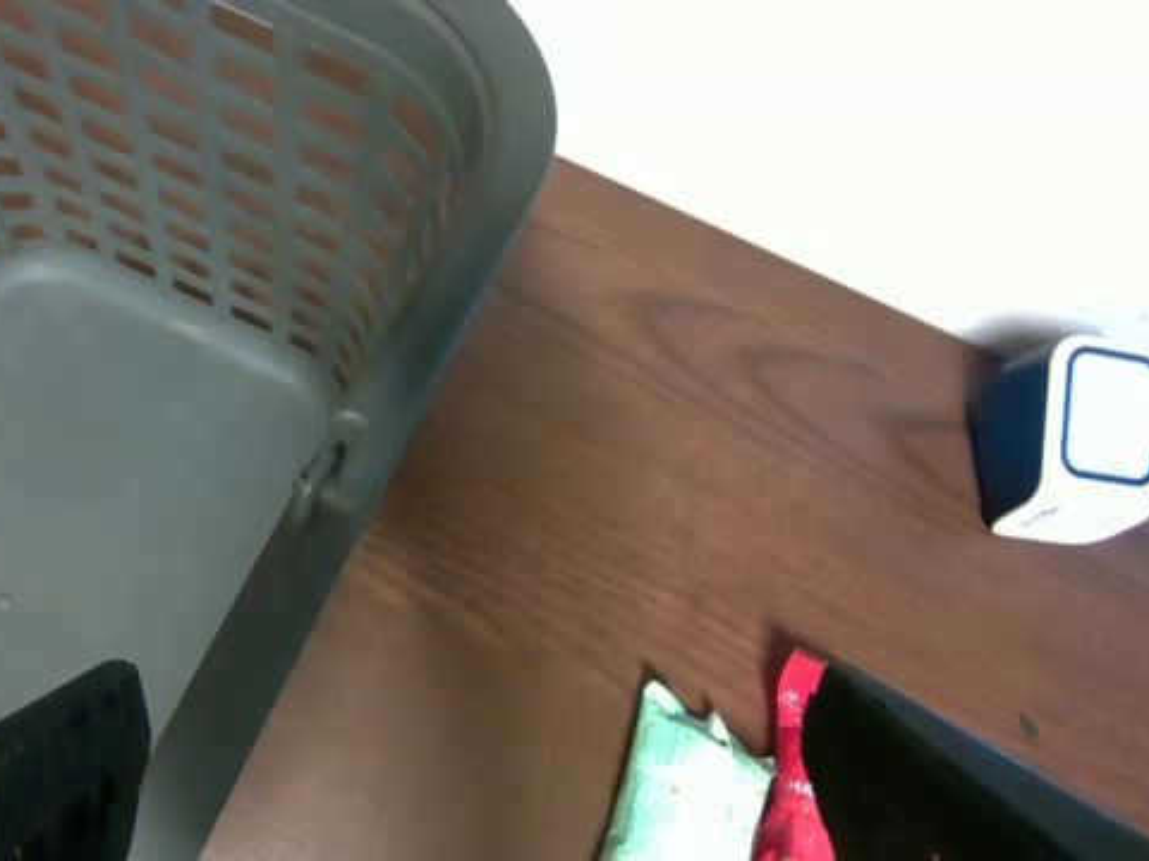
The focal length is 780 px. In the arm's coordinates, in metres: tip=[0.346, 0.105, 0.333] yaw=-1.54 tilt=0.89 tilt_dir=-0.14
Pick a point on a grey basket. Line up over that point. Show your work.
Grey basket: pixel (106, 230)
Where the gripper would land: (327, 755)
Gap right in the image ≈ -0.147 m
Gap up in the image ≈ 0.266 m
Image right, in the arm's axes = (cos(yaw), sin(yaw)) = (cos(-1.54), sin(-1.54)) = (0.031, -1.000)
Image up, in the arm's axes = (-sin(yaw), cos(yaw)) = (1.000, 0.031)
Move = gap right × image right + gap up × image up = -0.147 × (0.031, -1.000) + 0.266 × (1.000, 0.031) = (0.261, 0.155) m
Goal = tip + move = (0.346, 0.105) + (0.261, 0.155) = (0.607, 0.260) m
Length of the move = √(0.261² + 0.155²) = 0.304 m
Lined up to begin with (within 0.02 m)? 0.304 ≥ 0.02, so no
